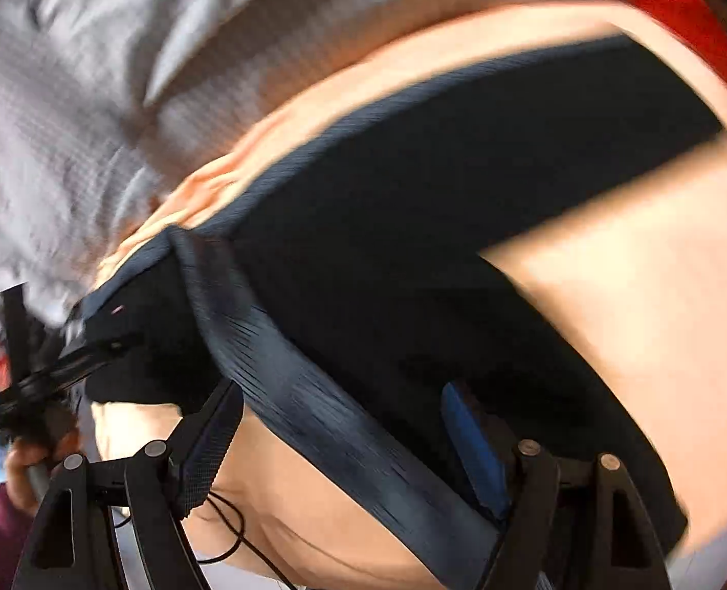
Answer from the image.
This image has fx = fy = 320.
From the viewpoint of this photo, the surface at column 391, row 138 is 20.8 cm away.
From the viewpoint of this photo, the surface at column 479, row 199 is 17.9 cm away.
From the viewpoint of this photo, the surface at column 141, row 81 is 17.6 cm away.
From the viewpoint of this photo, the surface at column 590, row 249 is 14.6 cm away.
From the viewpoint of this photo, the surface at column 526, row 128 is 16.6 cm away.
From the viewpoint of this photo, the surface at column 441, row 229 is 18.7 cm away.
